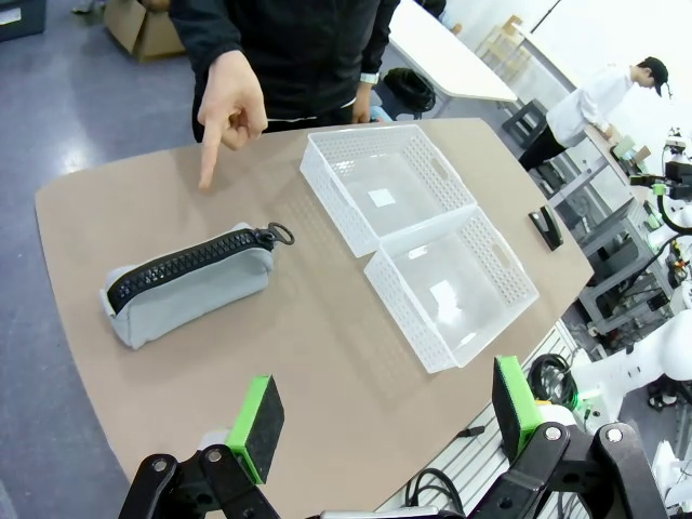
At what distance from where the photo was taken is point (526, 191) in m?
1.028

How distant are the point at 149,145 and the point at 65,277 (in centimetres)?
147.0

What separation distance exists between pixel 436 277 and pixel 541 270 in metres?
0.357

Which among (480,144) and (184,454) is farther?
(480,144)

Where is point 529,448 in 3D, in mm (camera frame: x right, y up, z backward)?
(43, -43, -78)

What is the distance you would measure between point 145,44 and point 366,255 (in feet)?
6.625

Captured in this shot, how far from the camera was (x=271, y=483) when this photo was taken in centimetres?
39.9

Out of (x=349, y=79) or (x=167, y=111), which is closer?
(x=349, y=79)

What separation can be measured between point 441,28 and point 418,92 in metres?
0.564

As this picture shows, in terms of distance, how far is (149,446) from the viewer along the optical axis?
14.17 inches

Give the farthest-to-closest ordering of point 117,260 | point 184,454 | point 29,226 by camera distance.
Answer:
point 29,226 → point 117,260 → point 184,454

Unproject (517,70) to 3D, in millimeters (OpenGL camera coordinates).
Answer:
(1844, 2111, -3608)

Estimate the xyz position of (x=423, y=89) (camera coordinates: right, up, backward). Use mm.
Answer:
(455, 1054, -2151)

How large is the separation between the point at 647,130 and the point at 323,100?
3.277m

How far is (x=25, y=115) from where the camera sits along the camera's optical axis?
1.364 metres

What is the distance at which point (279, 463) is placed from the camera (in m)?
0.417

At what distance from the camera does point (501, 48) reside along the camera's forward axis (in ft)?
11.878

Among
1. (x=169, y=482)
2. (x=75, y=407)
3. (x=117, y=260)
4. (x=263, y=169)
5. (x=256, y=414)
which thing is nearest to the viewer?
(x=169, y=482)

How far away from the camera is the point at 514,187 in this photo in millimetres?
1003

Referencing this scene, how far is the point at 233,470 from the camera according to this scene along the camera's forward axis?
0.091m

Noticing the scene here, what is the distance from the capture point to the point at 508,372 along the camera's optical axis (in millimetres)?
113

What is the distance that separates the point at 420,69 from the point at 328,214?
0.858m

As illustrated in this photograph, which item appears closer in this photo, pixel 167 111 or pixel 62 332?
pixel 62 332
